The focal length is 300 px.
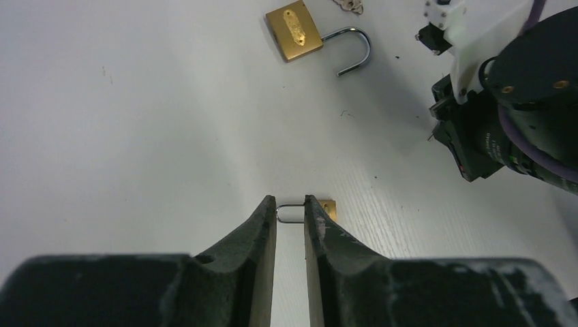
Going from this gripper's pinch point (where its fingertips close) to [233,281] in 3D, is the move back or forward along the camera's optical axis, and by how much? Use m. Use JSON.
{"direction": "back", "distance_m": 0.103}

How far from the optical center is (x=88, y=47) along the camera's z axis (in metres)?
0.376

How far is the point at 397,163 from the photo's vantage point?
0.367 m

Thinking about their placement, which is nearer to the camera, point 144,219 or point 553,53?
point 553,53

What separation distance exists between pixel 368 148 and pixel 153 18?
0.324 m

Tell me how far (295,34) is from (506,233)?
35.8cm

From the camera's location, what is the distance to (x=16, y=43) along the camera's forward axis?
376mm

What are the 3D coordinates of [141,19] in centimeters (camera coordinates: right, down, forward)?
(-19.8, -18.9, 38.0)

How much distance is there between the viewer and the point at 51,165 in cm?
36.2

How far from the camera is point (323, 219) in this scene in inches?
4.33

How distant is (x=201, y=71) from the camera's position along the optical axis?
37.5cm

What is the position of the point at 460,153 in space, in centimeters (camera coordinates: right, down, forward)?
(14.6, -0.9, 25.7)

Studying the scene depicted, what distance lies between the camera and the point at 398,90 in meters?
0.375

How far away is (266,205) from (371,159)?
263 millimetres

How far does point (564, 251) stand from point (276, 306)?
35.9cm

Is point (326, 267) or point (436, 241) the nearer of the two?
point (326, 267)

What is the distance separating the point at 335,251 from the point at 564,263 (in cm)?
43.5

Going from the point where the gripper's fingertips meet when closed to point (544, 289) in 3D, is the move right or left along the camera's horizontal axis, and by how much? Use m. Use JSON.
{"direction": "right", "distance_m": 0.029}

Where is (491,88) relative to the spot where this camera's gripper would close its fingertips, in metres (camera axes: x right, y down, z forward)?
(0.107, -0.059, 0.006)

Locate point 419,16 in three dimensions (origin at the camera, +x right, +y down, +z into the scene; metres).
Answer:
(0.166, -0.195, 0.384)

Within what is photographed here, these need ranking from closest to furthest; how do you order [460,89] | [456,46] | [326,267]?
[326,267] < [456,46] < [460,89]

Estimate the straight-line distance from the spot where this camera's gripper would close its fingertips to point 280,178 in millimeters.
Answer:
215

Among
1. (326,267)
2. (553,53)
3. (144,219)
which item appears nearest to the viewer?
(326,267)

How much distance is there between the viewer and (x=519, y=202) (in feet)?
1.194

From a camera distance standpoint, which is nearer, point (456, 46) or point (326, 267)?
point (326, 267)

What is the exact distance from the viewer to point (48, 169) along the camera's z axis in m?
0.362

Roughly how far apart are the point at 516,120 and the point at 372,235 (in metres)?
0.231
